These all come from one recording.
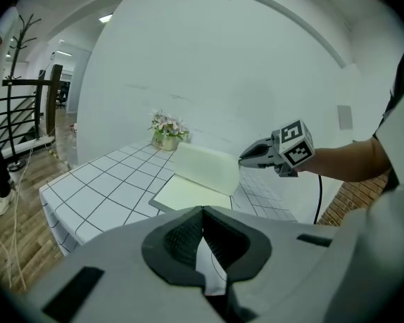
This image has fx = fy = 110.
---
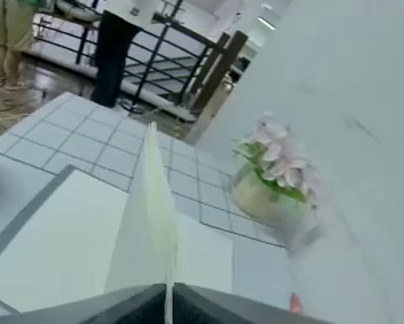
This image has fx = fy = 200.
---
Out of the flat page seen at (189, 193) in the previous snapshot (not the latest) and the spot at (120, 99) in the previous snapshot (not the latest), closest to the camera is the flat page seen at (189, 193) in the previous snapshot (not the latest).
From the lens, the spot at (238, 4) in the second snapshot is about 332.5 cm away.
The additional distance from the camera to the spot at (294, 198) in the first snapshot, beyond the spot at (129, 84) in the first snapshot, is 28.5 cm.
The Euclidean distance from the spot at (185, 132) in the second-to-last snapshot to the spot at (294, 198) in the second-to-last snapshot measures 114.6 cm.
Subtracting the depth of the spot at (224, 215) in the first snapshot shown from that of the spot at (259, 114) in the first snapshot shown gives 50.4 cm.
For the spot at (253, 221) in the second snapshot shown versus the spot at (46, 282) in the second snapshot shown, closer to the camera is the spot at (46, 282) in the second snapshot shown.
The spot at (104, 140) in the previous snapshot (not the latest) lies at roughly 67.4 cm from the camera.
